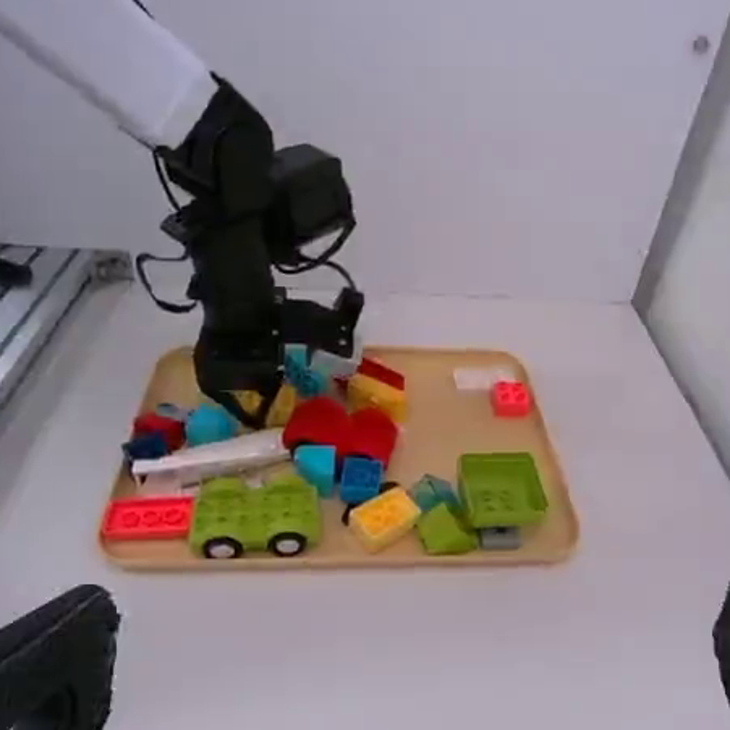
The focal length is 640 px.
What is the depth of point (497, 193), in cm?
72.6
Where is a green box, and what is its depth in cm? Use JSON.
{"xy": [502, 491], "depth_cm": 52.8}
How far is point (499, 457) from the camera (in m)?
0.529
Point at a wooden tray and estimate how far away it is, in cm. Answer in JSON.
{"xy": [452, 421], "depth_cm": 62.0}
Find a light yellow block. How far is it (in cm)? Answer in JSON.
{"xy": [384, 518], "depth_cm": 49.6}
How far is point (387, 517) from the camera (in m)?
0.497
